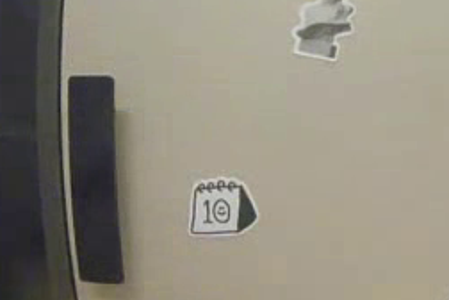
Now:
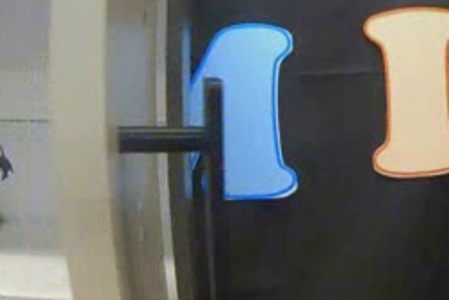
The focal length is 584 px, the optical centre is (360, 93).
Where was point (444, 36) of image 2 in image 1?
out of view
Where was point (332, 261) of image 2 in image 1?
out of view
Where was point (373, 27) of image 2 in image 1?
out of view
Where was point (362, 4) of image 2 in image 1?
out of view
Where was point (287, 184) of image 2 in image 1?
out of view
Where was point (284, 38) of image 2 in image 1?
out of view
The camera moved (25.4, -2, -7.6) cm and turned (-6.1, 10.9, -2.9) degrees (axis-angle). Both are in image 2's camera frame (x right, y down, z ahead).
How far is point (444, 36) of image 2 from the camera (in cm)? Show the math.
In image 1: out of view, so can't triangulate
Depth by eye ≈ 97.3 cm
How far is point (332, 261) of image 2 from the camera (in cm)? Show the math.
In image 1: out of view, so can't triangulate
Depth by eye ≈ 96.1 cm
